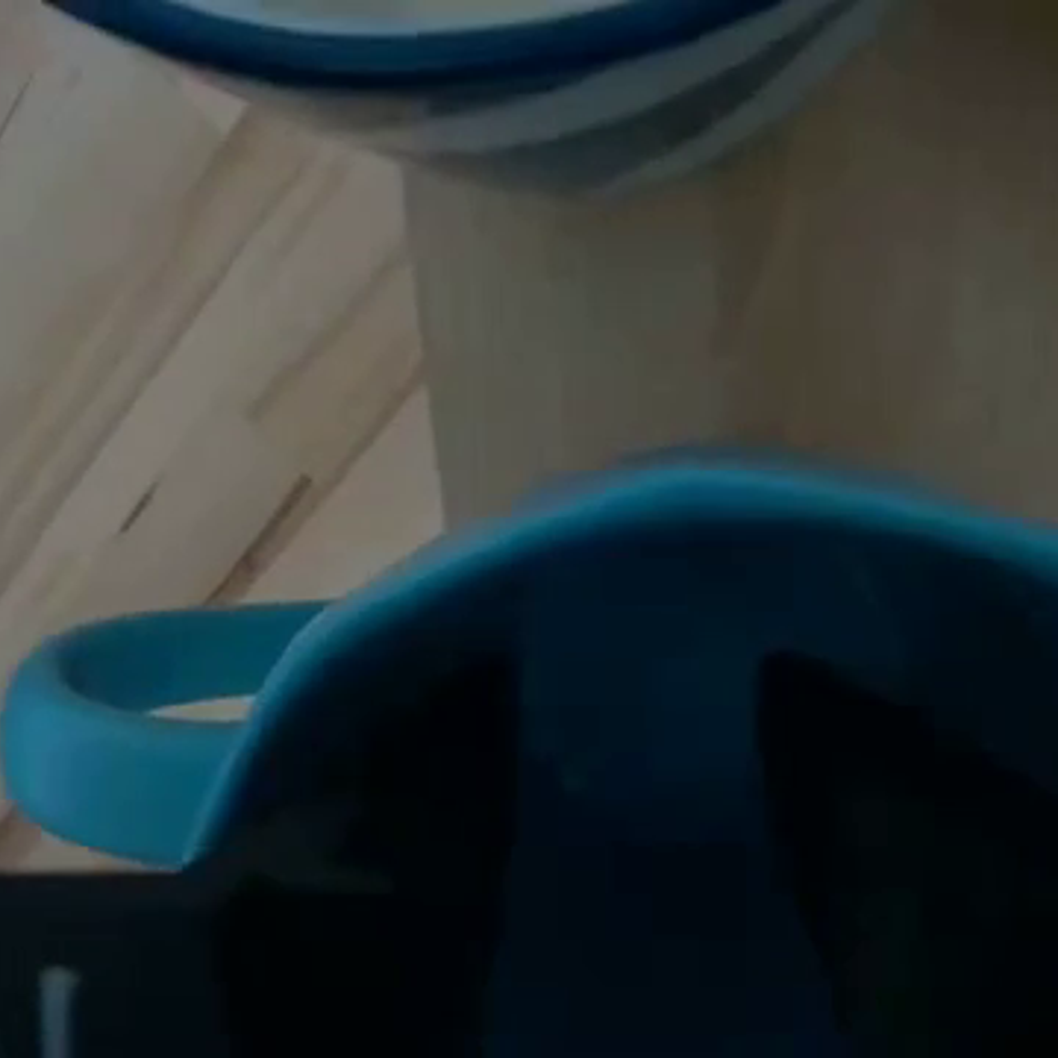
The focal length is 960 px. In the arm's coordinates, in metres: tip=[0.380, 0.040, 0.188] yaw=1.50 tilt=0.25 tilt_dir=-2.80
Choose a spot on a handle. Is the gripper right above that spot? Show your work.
Handle: pixel (110, 768)
Spot straight below the gripper: (657, 613)
Offset right in the picture: about -0.051 m
Offset up in the picture: about -0.001 m
Picture right, in the arm's axes = (cos(yaw), sin(yaw)) = (cos(1.50), sin(1.50)) = (0.071, 0.997)
Picture up, in the arm's axes = (-sin(yaw), cos(yaw)) = (-0.997, 0.071)
Move = offset right * picture right + offset up * picture up = -0.051 * (0.071, 0.997) + (-0.001) * (-0.997, 0.071) = (-0.003, -0.051) m
New position = tip + move = (0.380, 0.040) + (-0.003, -0.051) = (0.377, -0.011) m
Length of the move = sqrt((-0.003)^2 + (-0.051)^2) = 0.051 m
Lined up (within 0.02 m)? 0.051 >= 0.02, so no
